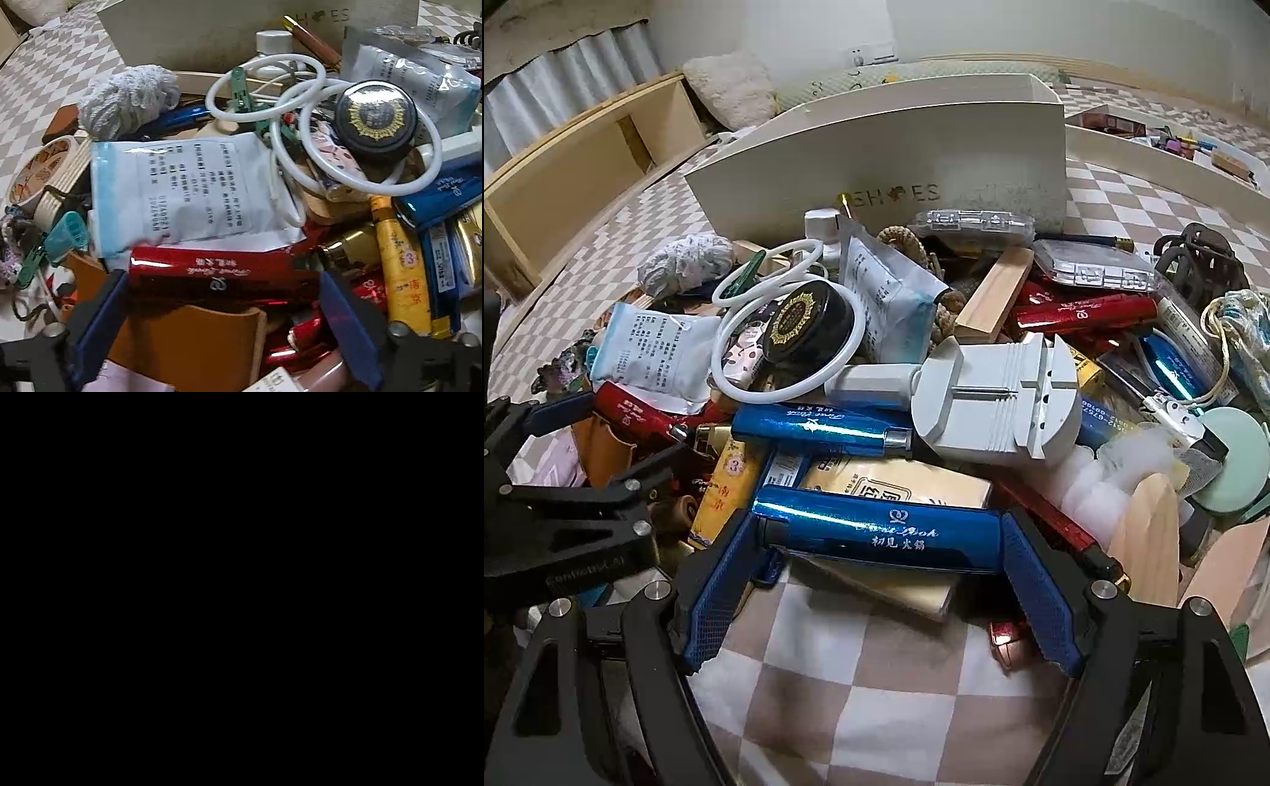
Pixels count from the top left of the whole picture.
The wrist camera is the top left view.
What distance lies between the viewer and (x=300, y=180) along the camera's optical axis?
12.8 centimetres

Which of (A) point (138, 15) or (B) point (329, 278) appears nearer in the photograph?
(B) point (329, 278)

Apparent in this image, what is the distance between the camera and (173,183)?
11.7 centimetres

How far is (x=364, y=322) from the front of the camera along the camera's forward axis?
7.5 cm

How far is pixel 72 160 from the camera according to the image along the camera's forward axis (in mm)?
163

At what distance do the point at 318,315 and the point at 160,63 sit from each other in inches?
8.40

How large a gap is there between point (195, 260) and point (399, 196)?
0.090 m

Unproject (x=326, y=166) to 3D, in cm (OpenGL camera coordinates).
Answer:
(3.7, 1.3, -11.4)

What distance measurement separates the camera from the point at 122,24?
0.563 feet

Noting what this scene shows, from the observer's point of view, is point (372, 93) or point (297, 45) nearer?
point (372, 93)

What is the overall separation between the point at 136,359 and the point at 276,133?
127 millimetres

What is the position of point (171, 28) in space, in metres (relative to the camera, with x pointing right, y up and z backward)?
(-0.052, 0.132, -0.182)

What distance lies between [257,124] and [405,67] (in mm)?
97

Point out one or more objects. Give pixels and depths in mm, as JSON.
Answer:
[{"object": "red tube", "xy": [212, 273], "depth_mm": 100}]

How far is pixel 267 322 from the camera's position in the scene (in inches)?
4.10

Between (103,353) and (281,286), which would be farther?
(281,286)

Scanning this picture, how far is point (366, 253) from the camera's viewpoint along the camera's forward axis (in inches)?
4.54

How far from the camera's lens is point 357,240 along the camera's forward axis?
0.386ft
